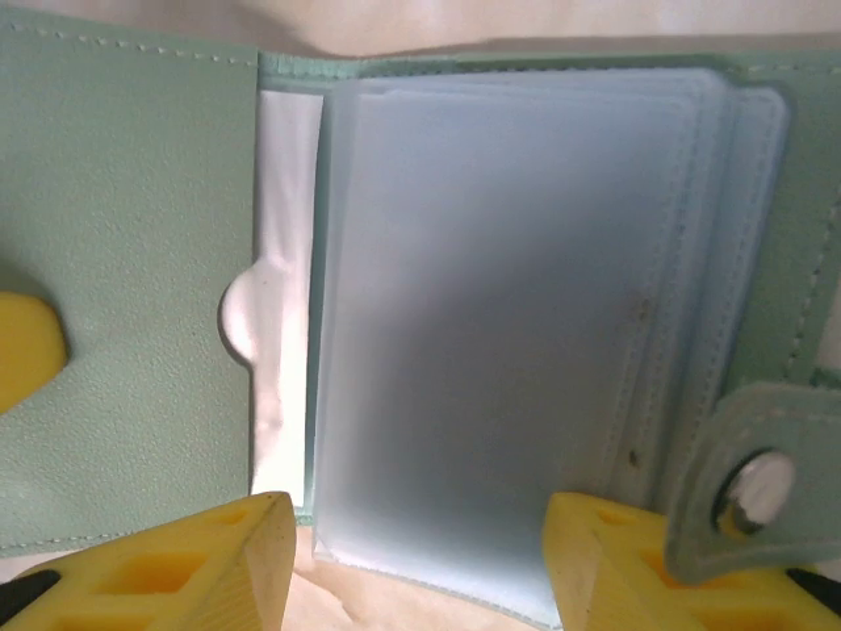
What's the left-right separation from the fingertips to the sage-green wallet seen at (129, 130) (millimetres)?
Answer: 56 millimetres to the left
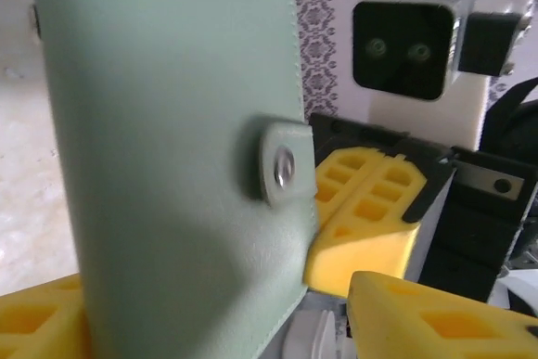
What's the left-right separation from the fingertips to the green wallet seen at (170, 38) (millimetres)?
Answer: 12 millimetres to the left
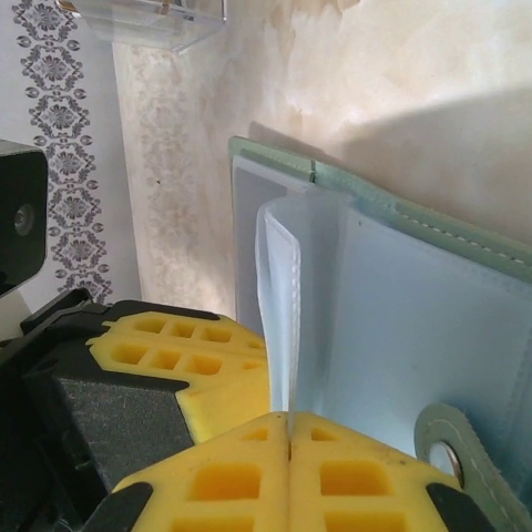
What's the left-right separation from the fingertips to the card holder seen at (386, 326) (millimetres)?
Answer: 23 millimetres to the right
